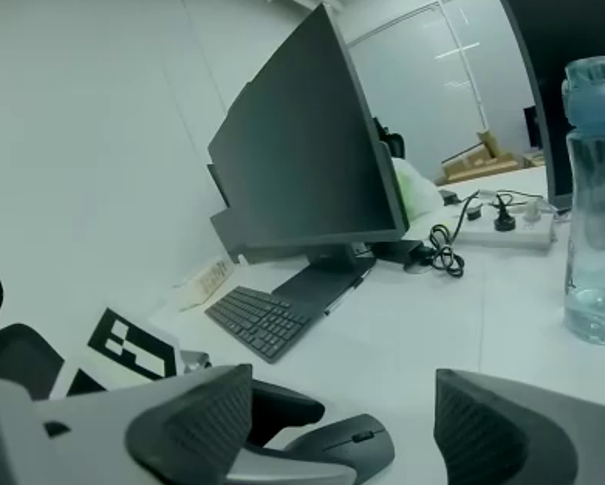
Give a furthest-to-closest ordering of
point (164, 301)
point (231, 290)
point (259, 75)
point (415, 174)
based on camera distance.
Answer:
1. point (164, 301)
2. point (231, 290)
3. point (415, 174)
4. point (259, 75)

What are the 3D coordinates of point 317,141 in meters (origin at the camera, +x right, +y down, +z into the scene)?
(0.019, -0.145, 0.325)

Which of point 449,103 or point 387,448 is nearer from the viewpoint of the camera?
point 387,448

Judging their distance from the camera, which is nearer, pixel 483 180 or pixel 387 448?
pixel 387 448

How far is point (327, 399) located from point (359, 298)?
20.7cm

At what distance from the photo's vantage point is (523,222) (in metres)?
0.315

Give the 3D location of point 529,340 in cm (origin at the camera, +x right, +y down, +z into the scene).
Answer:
(24.1, 10.4, 16.6)

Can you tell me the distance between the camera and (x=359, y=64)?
2.320m

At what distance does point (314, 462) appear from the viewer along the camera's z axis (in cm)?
11.4

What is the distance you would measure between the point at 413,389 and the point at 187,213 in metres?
1.299

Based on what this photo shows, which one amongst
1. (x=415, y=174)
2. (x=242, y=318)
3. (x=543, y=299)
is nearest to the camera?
(x=543, y=299)

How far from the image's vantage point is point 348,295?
0.439 m

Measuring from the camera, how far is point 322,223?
0.394 metres

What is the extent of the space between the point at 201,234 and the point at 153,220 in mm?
259

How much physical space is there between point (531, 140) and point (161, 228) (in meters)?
2.787

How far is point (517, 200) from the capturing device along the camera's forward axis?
46.0 cm

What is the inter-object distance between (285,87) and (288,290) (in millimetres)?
417

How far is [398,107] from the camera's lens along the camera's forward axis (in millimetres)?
2274

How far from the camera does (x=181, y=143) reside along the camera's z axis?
124.5cm

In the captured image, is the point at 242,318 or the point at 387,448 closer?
the point at 387,448

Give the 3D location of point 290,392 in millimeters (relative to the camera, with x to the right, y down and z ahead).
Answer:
(-16, 143, 200)

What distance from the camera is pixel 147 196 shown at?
1092 millimetres

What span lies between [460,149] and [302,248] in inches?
90.05
